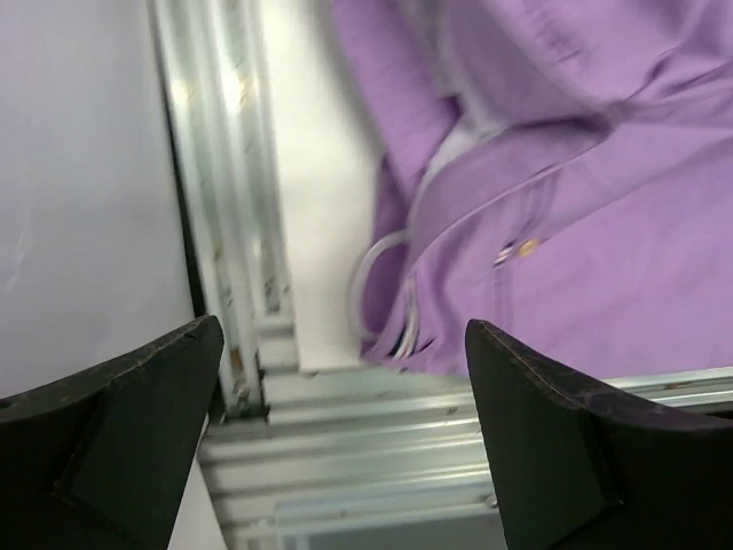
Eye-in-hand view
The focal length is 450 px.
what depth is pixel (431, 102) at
Approx. 244 mm
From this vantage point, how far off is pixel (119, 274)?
Approx. 279 mm
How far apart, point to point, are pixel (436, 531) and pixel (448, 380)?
Approx. 135 mm
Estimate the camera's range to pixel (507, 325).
Approx. 292 mm
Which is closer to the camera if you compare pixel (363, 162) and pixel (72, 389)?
Pixel (72, 389)
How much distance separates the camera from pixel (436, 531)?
Approx. 363 mm
